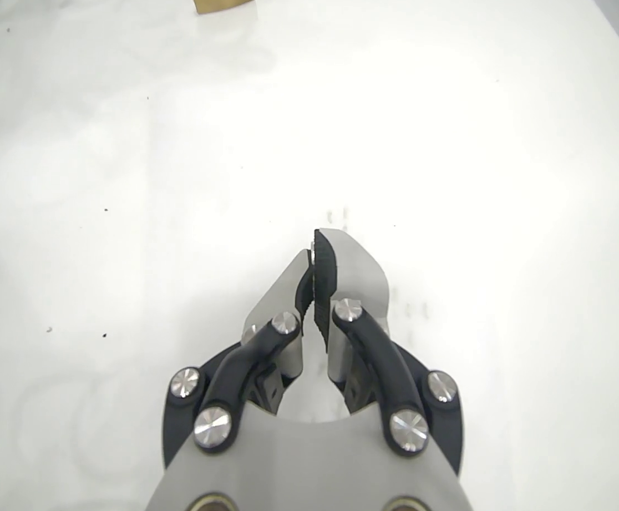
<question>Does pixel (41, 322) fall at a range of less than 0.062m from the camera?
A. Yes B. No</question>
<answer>B. No</answer>
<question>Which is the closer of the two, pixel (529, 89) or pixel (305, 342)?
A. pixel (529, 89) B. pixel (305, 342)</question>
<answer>B. pixel (305, 342)</answer>
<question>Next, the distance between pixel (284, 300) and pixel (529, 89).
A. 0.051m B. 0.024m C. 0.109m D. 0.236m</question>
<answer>D. 0.236m</answer>
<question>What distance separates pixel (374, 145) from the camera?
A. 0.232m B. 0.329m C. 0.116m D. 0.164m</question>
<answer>D. 0.164m</answer>
